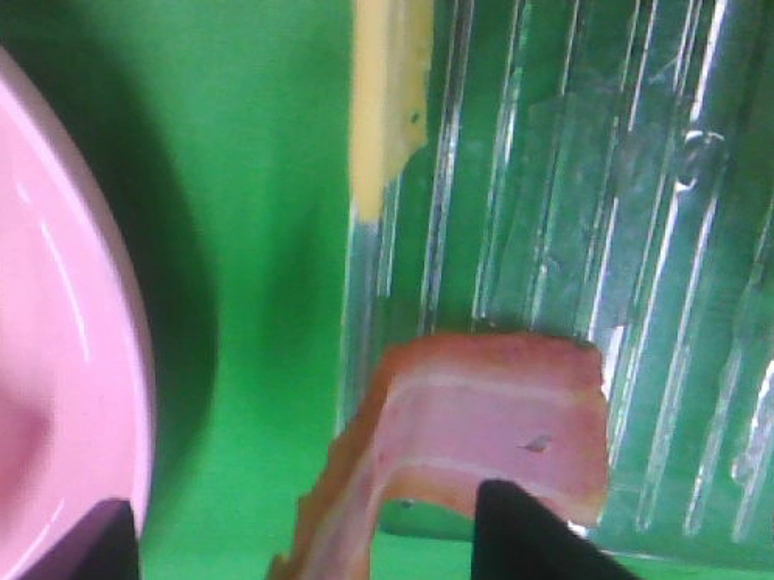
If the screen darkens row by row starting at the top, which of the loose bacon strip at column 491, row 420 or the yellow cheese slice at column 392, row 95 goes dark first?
The yellow cheese slice.
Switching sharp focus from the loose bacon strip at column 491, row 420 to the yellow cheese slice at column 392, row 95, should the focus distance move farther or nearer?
Nearer.
